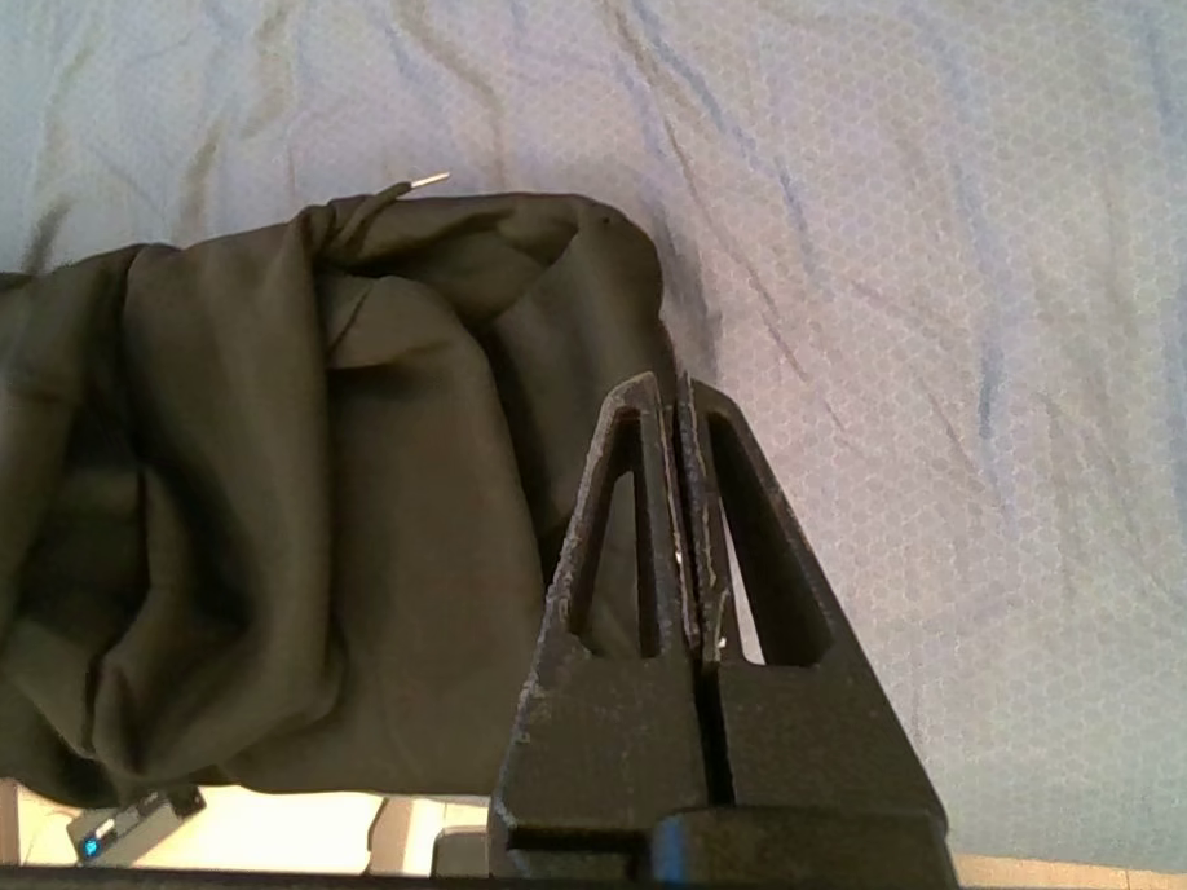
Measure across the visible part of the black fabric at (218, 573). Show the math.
Actual size ≈ 26.0 cm
Opposite edges: (207, 242), (226, 780)
Apparent size = √((226 − 207)² + (780 − 242)²) = 538 px
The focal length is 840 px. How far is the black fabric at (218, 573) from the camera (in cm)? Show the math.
Depth = focal length × actual size ÷ apparent size = 840 × 26.0 ÷ 538 = 40.6 cm
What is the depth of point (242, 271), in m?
0.382
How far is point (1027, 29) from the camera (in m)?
0.337
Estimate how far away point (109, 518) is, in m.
0.387
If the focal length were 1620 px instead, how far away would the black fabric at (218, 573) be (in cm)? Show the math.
Depth = focal length × actual size ÷ apparent size = 1620 × 26.0 ÷ 538 = 78.3 cm
